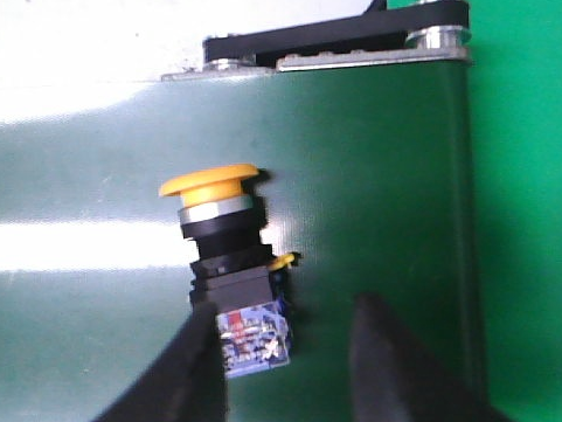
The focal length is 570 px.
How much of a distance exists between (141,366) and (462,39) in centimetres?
18.4

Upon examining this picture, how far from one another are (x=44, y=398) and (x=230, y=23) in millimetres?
200

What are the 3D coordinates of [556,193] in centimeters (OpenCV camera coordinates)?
(13.7, -0.9, 28.8)

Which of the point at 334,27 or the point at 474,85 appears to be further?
the point at 474,85

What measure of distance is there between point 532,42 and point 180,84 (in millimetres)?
182

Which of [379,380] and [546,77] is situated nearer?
[379,380]

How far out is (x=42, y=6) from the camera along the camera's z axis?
313mm

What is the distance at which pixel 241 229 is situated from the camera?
0.22m

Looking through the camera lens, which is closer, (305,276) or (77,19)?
(305,276)

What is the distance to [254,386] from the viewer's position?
0.758 ft

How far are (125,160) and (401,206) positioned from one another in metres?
0.11

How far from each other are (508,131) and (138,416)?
0.26m

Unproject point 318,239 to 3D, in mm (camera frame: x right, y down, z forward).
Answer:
(15, 11, 231)

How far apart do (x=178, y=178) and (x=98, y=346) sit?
7.7 cm

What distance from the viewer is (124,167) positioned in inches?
9.38

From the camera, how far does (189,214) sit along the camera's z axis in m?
0.21

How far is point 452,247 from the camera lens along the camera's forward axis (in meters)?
0.23

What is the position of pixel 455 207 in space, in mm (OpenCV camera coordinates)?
(69, -1, 227)

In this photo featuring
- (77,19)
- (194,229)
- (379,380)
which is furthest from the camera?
(77,19)

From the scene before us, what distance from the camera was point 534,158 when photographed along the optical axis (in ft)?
0.95

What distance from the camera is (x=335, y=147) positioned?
231 mm

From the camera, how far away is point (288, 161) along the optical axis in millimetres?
233

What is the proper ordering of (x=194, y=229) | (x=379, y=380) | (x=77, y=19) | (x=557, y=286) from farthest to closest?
(x=77, y=19)
(x=557, y=286)
(x=194, y=229)
(x=379, y=380)
